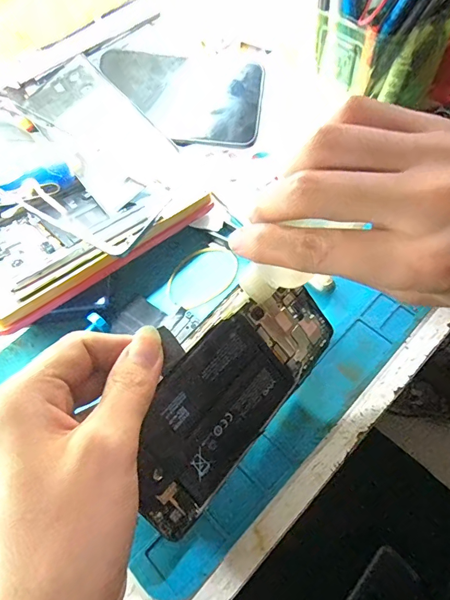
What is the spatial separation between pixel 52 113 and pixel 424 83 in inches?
12.21

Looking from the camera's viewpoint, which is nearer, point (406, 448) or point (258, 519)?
point (258, 519)

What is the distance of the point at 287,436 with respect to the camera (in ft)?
0.81

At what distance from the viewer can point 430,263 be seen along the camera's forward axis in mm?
151

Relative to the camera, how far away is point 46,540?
5.37 inches

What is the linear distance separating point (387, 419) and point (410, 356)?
3.037 feet

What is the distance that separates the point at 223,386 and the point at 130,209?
0.16 meters

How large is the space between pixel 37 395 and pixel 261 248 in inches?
4.54

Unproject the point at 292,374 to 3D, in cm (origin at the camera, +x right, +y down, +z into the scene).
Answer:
(4.2, 4.6, 25.1)

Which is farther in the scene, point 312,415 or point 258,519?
point 312,415

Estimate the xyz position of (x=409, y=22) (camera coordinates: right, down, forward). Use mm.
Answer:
(122, -183, 268)

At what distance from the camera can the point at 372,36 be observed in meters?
0.28

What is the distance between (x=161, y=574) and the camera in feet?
0.70

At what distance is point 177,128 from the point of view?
362mm

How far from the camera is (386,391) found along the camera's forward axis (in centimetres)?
25.9

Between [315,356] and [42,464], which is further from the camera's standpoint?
[315,356]

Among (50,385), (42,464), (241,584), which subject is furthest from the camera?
(241,584)

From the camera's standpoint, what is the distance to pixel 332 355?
274 millimetres

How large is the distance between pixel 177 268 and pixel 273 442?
0.15m

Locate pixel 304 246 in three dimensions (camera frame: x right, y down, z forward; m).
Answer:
(0.035, -0.023, 0.178)

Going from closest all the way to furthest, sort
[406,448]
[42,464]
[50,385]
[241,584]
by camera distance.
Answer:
1. [42,464]
2. [50,385]
3. [241,584]
4. [406,448]

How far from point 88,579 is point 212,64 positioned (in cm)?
37.0

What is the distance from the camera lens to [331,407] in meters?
0.26
